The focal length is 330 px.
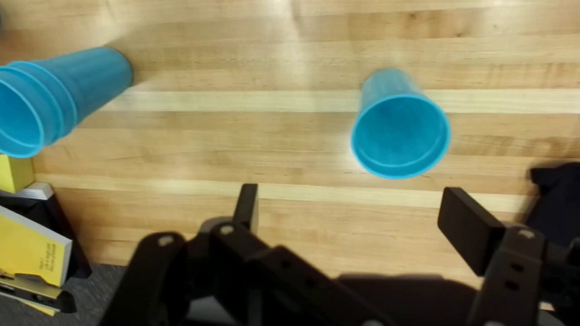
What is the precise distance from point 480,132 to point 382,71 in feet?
0.436

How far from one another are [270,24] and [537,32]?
10.09 inches

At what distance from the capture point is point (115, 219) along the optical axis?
553 mm

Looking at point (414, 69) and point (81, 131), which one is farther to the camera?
point (81, 131)

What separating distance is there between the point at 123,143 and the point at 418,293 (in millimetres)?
465

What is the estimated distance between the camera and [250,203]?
13.3 cm

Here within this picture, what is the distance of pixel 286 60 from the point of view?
36.5cm

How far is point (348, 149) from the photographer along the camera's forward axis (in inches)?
16.02

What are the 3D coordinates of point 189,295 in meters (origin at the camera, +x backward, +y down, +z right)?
(-0.111, 0.044, -0.034)

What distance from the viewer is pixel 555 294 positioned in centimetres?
11.4

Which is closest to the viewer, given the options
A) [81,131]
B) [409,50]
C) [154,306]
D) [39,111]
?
[154,306]

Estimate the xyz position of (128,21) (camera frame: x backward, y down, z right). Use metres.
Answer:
(-0.372, -0.159, -0.182)

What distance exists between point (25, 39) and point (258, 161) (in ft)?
1.050

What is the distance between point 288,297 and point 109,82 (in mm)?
356

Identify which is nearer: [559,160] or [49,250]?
[559,160]

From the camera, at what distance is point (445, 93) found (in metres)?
0.354

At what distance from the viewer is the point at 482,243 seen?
0.415 ft

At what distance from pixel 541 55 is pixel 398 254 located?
296 millimetres

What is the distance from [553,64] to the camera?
12.73 inches

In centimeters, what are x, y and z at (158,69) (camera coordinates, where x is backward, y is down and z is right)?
(-39.6, -11.2, -15.7)

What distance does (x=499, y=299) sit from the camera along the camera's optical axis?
77 millimetres

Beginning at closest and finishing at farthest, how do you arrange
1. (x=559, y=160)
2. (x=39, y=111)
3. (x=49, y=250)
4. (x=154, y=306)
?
(x=154, y=306)
(x=39, y=111)
(x=559, y=160)
(x=49, y=250)

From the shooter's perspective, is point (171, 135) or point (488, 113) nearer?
point (488, 113)
